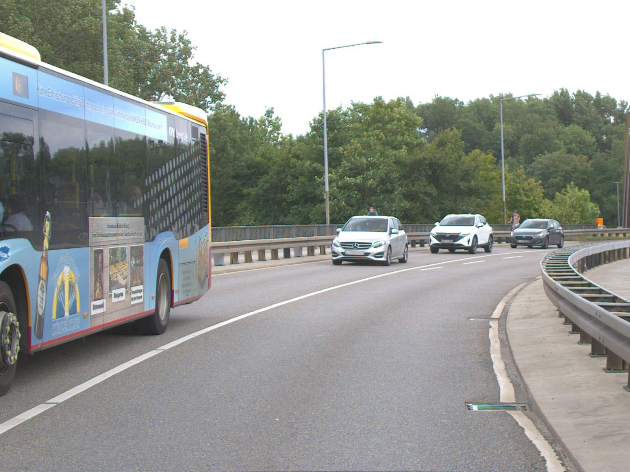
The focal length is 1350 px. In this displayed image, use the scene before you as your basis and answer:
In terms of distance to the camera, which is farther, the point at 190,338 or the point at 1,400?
the point at 190,338

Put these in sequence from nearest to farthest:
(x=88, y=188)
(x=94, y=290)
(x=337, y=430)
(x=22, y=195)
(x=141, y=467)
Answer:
(x=141, y=467) → (x=337, y=430) → (x=22, y=195) → (x=94, y=290) → (x=88, y=188)

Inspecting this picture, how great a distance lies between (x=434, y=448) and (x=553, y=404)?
2.10 metres

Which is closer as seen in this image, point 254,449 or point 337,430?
point 254,449

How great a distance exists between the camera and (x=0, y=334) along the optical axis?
34.8 ft

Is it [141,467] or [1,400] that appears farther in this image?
[1,400]

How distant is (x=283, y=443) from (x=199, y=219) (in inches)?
371

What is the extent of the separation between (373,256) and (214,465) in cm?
3328

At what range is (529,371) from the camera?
13.2m

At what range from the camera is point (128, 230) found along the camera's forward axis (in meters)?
14.5

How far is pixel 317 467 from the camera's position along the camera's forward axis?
8.16 meters

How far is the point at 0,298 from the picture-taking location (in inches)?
418

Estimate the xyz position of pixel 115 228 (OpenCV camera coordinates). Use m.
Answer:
(-2.06, -0.08, 13.96)

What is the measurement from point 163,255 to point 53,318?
4.11 meters

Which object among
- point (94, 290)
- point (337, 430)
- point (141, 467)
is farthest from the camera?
point (94, 290)

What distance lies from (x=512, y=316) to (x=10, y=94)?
1210 cm

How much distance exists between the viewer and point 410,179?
3146 inches

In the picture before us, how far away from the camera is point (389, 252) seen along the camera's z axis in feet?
136

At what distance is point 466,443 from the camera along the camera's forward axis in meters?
9.24

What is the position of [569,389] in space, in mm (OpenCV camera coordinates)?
(2163, 1302, 11460)

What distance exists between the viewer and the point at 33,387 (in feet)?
38.1

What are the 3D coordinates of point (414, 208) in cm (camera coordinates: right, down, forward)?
(570, -157, 7700)

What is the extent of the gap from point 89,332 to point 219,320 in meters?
6.47
